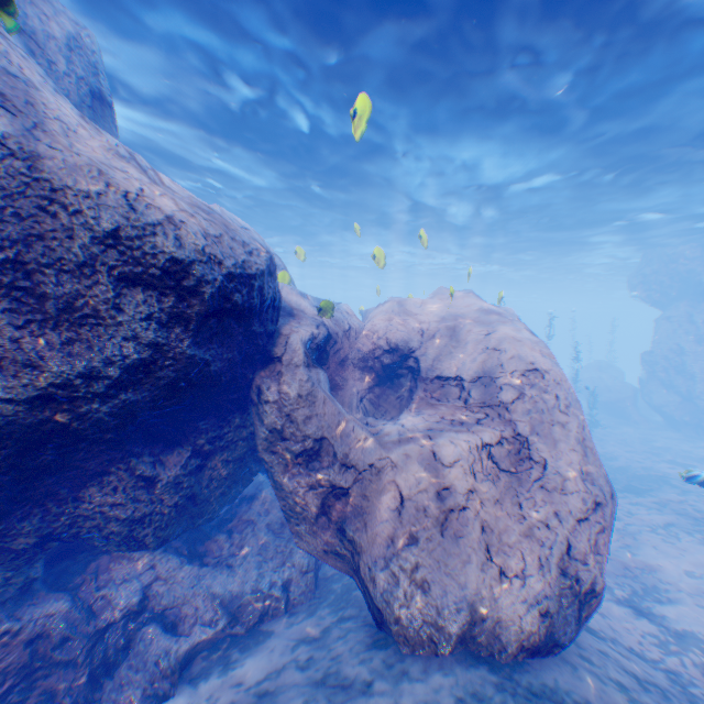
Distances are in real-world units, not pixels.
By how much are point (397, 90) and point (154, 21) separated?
6326 millimetres

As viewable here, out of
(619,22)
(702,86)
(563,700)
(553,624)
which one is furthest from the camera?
(702,86)

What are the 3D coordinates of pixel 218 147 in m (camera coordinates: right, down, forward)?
(-5.44, -8.31, 14.33)

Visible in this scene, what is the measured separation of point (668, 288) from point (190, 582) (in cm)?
3356

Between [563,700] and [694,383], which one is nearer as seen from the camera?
[563,700]

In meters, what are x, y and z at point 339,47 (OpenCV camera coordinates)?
(-0.32, -7.63, 8.83)

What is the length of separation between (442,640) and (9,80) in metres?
8.07

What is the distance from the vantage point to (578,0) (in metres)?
7.25

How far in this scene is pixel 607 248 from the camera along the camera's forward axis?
87.0ft

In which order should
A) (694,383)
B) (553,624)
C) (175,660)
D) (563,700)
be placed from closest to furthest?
(563,700), (553,624), (175,660), (694,383)

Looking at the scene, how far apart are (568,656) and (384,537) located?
9.57 feet

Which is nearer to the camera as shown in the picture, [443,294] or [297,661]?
[297,661]

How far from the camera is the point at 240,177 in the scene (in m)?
17.2

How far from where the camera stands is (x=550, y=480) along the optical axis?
5.50m

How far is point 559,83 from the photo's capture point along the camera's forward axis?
31.6 ft

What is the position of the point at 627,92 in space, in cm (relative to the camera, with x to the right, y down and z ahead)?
(772, -726, 987)

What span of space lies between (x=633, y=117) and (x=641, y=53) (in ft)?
9.79

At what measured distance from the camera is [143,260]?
149 inches

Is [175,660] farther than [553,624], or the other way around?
[175,660]

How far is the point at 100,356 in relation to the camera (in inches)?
150

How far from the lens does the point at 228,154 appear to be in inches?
585

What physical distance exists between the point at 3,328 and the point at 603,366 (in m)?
37.5

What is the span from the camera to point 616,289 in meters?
48.0
